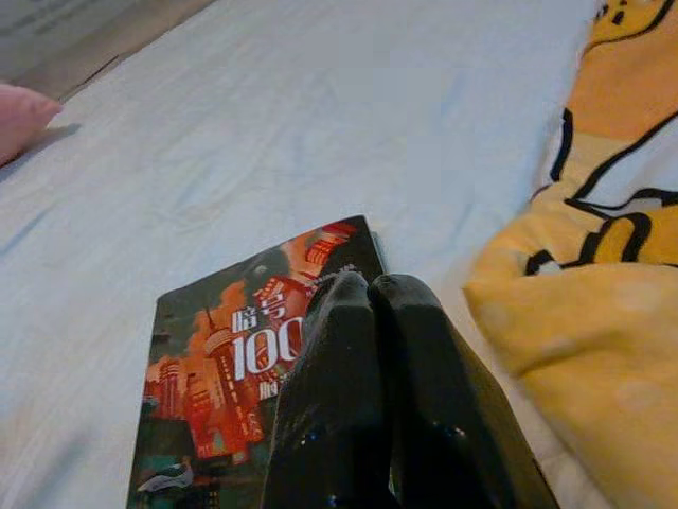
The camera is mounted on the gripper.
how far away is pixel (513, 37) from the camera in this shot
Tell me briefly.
The image puts pixel (513, 37) at a depth of 0.377 m.
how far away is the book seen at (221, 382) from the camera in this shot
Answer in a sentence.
The image puts the book seen at (221, 382) at a depth of 0.212 m.
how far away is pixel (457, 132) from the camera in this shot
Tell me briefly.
The image puts pixel (457, 132) at a depth of 0.307 m.
